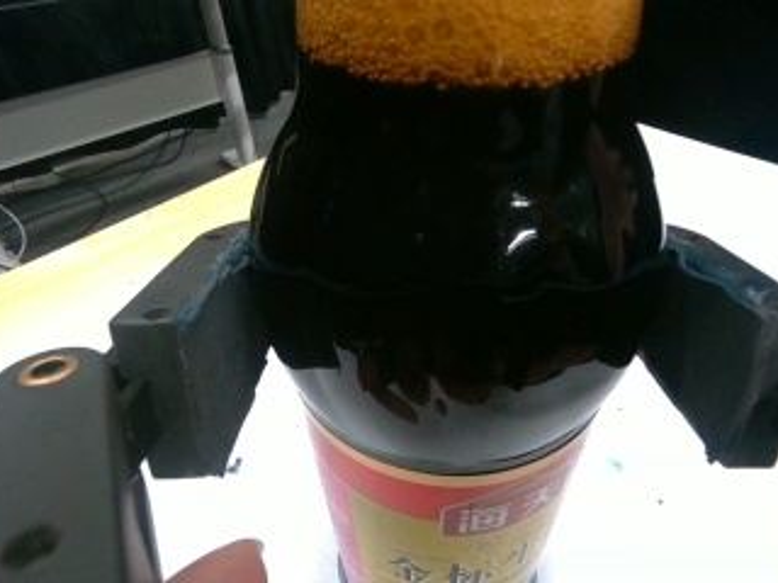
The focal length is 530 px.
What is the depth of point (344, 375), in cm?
8.0
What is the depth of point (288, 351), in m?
0.087
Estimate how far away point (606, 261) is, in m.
0.073
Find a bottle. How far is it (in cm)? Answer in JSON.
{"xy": [458, 224], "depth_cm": 6.5}
